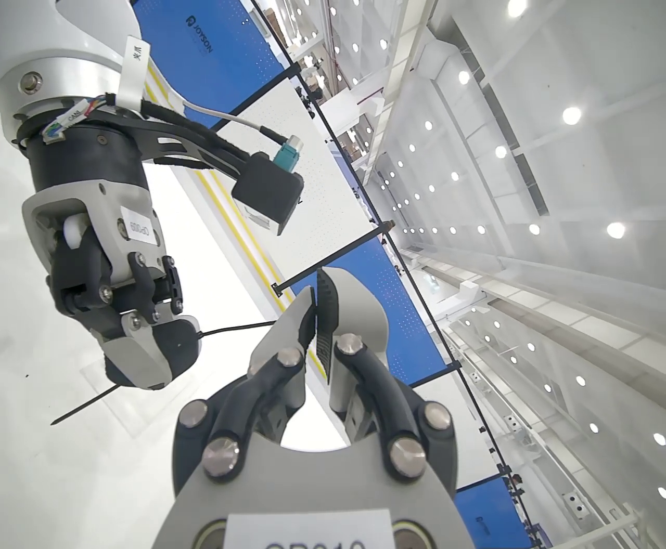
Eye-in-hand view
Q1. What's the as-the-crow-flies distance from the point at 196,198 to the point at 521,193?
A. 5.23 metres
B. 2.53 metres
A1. A.

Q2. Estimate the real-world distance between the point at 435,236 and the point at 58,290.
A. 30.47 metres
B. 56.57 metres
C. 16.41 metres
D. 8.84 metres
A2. D.

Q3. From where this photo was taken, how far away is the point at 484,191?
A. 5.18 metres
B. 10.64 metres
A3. A.

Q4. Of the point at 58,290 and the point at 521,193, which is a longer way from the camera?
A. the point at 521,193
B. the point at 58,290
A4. A.

